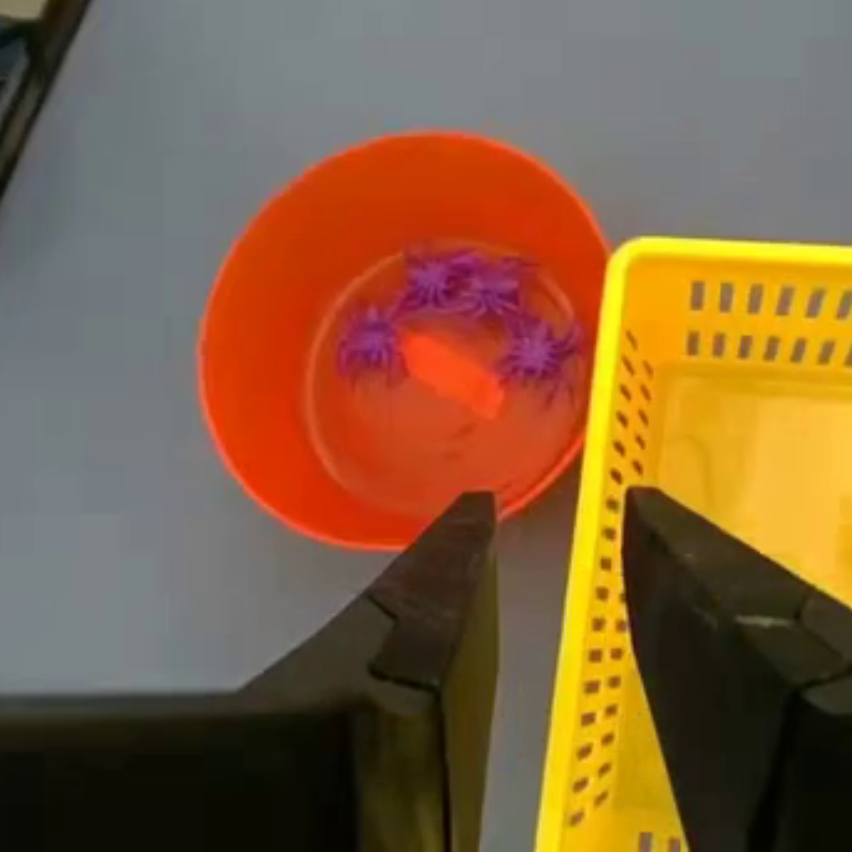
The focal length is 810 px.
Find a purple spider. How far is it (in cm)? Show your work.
Pixel: (368, 344)
Edges: (371, 306), (371, 368)
Span in pixels = 368 - 306 = 62 px
True span ≈ 2.1 cm
Depth = focal length · true span / span in pixels = 810 · 2.1 / 62 = 27.4 cm
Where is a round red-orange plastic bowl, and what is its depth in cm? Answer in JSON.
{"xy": [418, 185], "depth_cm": 23.9}
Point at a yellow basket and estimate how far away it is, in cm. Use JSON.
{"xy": [838, 383], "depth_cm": 22.3}
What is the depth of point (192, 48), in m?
0.319
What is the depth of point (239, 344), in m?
0.236
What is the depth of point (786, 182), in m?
0.246
